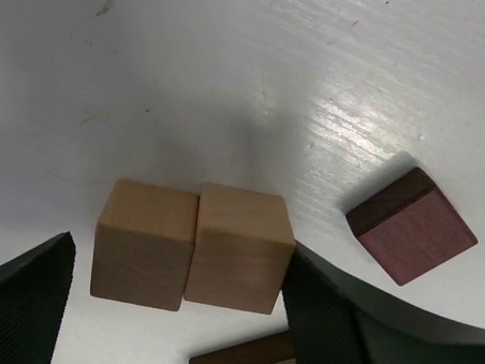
Question: How far apart are the fingertips and the purple-brown block seen at column 411, row 226 in centimetres?
Answer: 7.9 centimetres.

